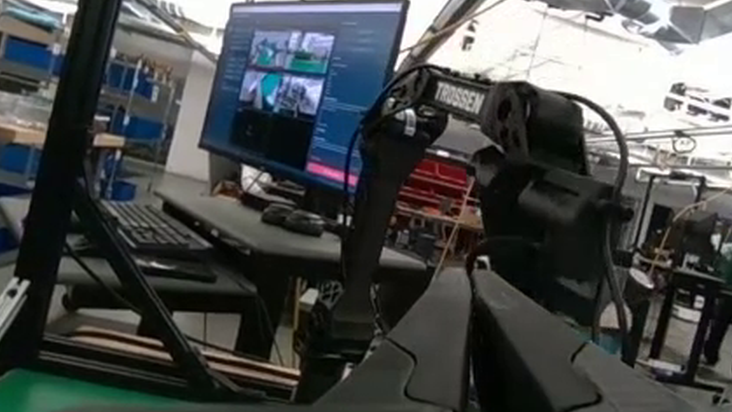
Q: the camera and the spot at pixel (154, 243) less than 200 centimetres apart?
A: yes
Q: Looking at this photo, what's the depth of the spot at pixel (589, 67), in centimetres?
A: about 504.0 centimetres
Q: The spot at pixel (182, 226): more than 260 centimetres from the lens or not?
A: no
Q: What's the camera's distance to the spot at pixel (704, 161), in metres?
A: about 5.161 metres
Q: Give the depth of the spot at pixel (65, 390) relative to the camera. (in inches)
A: about 27.5 inches
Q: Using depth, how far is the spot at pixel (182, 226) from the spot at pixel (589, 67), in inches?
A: about 182.5 inches
